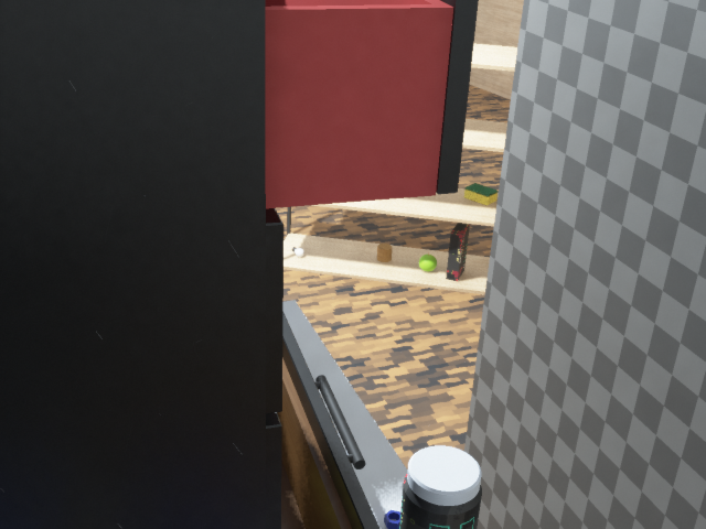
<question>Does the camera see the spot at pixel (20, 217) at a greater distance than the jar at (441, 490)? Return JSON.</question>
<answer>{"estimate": false}</answer>
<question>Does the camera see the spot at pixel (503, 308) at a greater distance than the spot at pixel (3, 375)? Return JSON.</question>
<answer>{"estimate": true}</answer>
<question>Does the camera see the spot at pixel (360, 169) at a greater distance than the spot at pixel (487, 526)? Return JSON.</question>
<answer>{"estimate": false}</answer>
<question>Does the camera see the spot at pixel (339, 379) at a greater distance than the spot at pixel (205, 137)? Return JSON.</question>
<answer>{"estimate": true}</answer>
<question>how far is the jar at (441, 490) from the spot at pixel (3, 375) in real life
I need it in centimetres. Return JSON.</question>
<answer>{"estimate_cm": 36.4}</answer>
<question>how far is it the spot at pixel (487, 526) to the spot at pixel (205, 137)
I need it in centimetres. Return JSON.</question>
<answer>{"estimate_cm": 114.2}</answer>
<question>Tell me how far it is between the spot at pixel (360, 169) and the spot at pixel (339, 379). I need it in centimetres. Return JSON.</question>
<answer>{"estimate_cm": 58.4}</answer>
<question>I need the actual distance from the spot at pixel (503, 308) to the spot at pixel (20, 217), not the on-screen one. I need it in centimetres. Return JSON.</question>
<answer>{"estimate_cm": 94.0}</answer>
